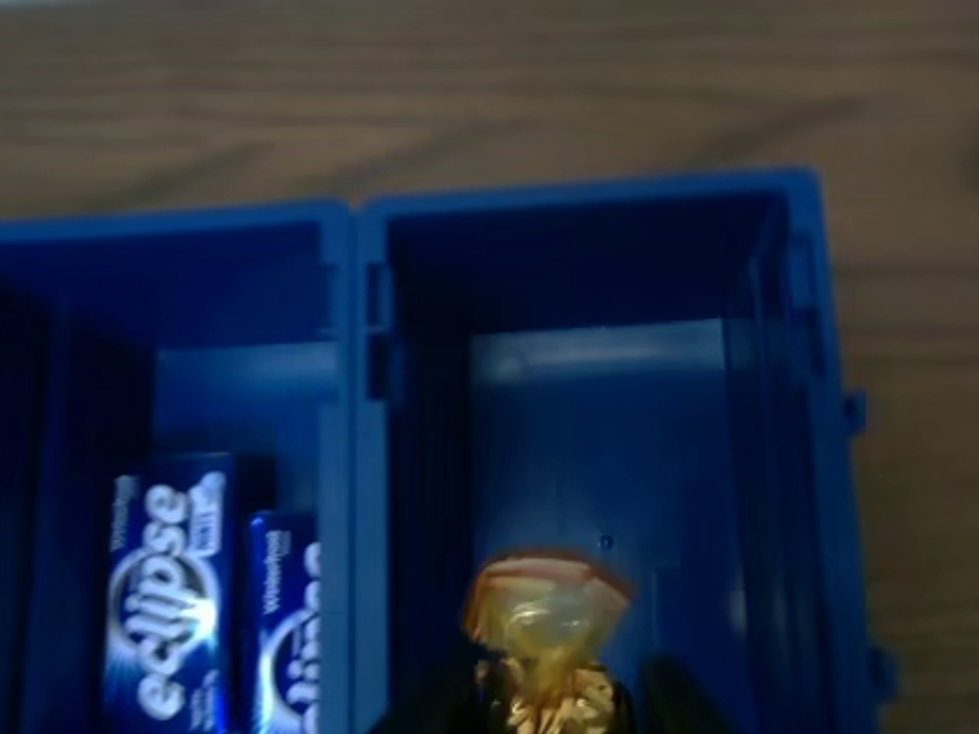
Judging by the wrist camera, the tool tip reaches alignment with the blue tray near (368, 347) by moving up.
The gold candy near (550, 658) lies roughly 1.5 cm from the fingertips.
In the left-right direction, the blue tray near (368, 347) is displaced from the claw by 4.3 cm to the left.
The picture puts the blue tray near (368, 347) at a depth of 15.9 cm.
